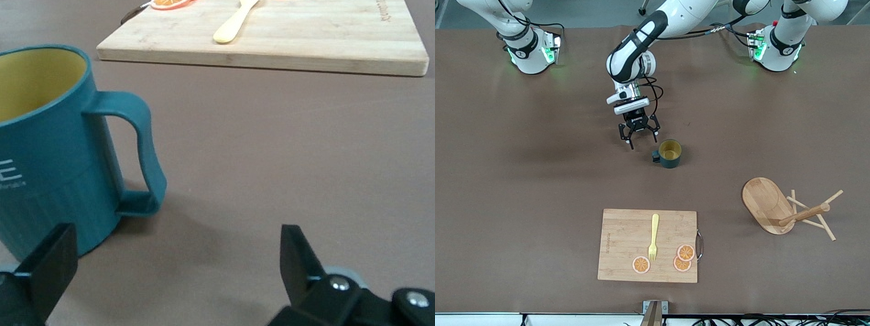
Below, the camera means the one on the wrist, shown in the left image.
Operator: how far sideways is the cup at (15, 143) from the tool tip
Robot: left: 2.6 in
